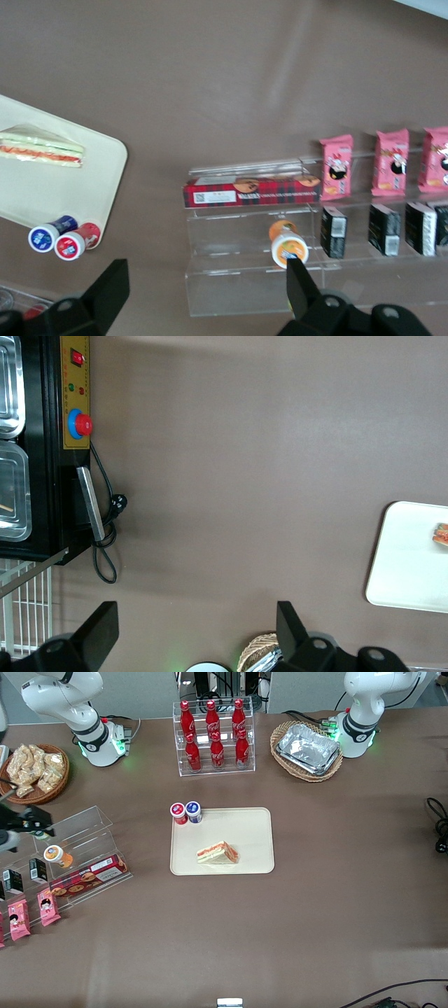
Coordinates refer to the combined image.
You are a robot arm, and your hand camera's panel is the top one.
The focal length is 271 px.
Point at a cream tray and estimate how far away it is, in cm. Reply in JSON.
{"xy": [29, 192], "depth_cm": 61.5}
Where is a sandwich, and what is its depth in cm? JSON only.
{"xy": [41, 147], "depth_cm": 53.3}
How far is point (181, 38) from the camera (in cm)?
55.3
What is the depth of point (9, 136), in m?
0.498
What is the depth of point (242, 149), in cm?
57.3
